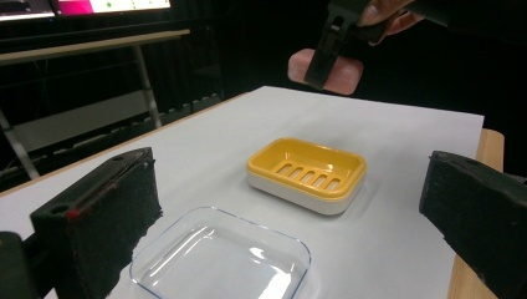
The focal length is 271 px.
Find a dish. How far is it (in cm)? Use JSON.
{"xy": [307, 171], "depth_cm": 35.6}
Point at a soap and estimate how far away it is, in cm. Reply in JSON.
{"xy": [344, 75], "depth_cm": 28.4}
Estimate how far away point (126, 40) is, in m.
1.185
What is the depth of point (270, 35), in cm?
116.2
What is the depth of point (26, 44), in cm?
89.5
